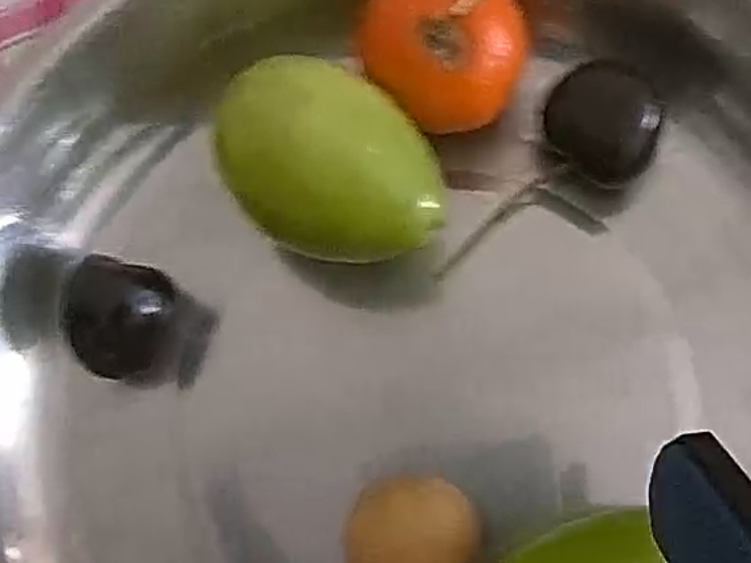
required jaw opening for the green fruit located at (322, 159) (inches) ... 2
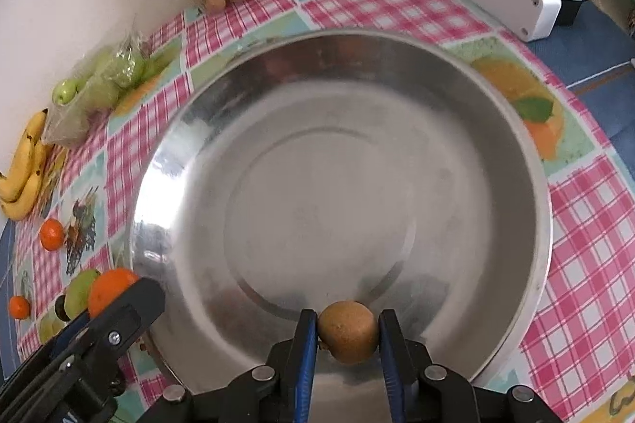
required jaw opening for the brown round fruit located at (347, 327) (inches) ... 1
